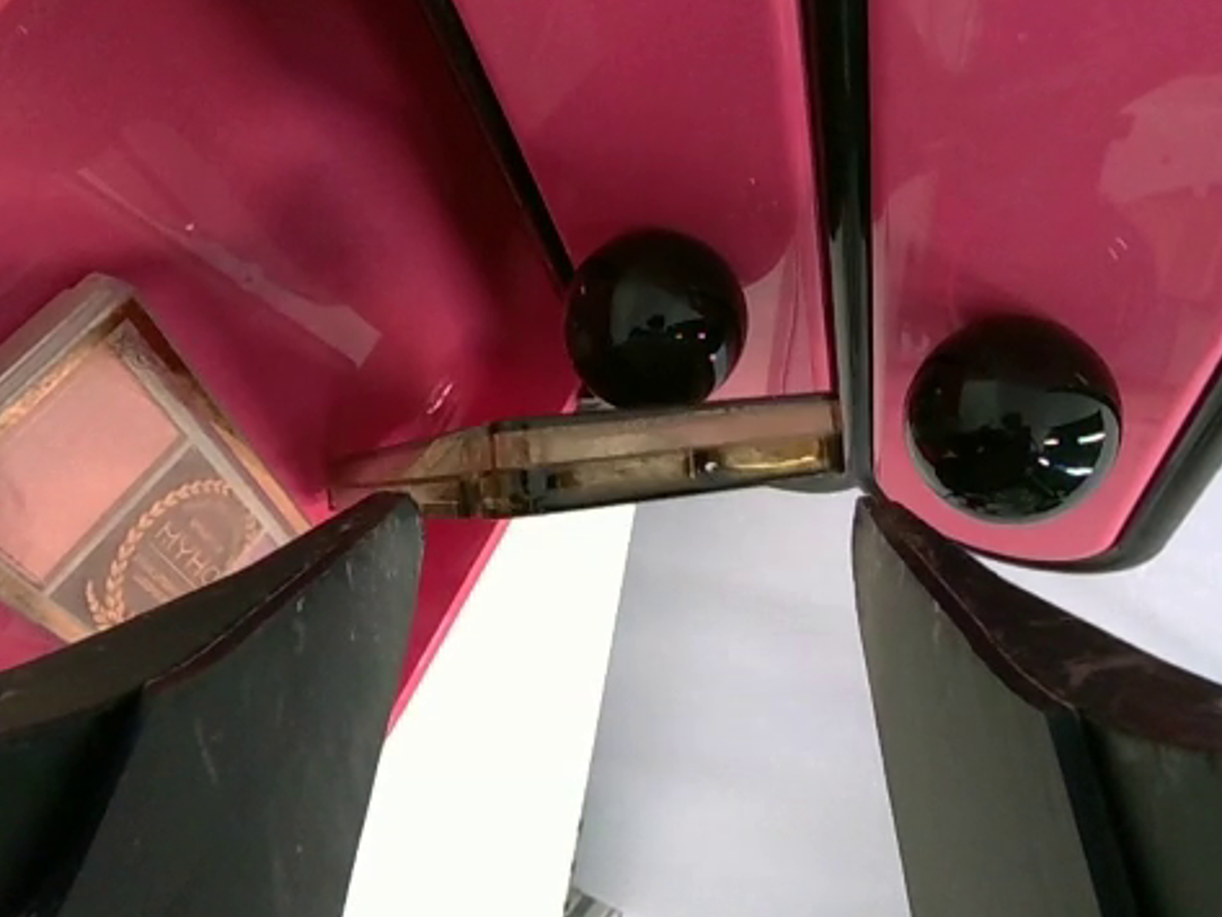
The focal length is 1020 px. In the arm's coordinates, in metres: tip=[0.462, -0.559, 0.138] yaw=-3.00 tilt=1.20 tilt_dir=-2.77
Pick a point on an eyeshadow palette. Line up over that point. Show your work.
Eyeshadow palette: pixel (81, 481)
Spot straight below the gripper: (473, 463)
Offset right in the image ≈ -0.022 m
Offset up in the image ≈ -0.007 m
Image right, in the arm's axes = (cos(yaw), sin(yaw)) = (cos(-3.00), sin(-3.00)) = (-0.990, -0.141)
Image up, in the arm's axes = (-sin(yaw), cos(yaw)) = (0.141, -0.990)
Move = offset right * image right + offset up * image up = -0.022 * (-0.990, -0.141) + (-0.007) * (0.141, -0.990) = (0.021, 0.010) m
New position = tip + move = (0.462, -0.559) + (0.021, 0.010) = (0.483, -0.549) m
Length of the move = sqrt(0.021^2 + 0.010^2) = 0.023 m
Already lined up (within 0.02 m)? 0.023 >= 0.02, so no
